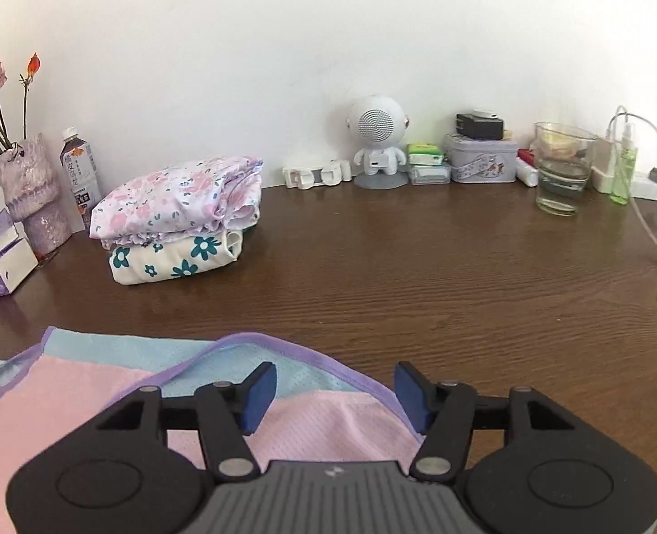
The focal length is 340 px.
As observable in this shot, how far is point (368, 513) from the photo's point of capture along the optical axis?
0.129 feet

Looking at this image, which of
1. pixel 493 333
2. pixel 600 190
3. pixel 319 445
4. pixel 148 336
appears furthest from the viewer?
pixel 600 190

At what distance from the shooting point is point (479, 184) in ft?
1.48

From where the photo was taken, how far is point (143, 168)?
0.53 m

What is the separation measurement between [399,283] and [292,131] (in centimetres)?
33.9

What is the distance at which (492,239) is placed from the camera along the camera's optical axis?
320mm

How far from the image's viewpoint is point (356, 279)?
0.29 m

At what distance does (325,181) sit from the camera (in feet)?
1.64

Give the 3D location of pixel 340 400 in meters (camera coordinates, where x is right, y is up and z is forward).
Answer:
(0.007, -0.078, 0.186)

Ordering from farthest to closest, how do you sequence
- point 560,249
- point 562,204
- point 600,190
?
point 600,190, point 562,204, point 560,249

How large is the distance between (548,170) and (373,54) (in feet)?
0.98

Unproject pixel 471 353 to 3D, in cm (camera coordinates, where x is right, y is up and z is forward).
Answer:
(9.6, -5.7, 20.5)

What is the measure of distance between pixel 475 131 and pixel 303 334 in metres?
0.39

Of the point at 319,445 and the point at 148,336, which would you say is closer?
the point at 319,445

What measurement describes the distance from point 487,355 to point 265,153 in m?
0.45

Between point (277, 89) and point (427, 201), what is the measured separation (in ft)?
0.93

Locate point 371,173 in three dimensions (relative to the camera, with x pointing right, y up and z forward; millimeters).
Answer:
(62, 138, 482)

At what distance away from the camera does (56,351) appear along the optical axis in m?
0.25

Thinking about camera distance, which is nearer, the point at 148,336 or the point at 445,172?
the point at 148,336

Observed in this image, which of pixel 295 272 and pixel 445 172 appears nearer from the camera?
pixel 295 272

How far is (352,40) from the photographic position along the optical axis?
0.42m

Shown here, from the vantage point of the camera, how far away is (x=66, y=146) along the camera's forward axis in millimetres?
447

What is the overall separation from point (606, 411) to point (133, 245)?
44.1 centimetres
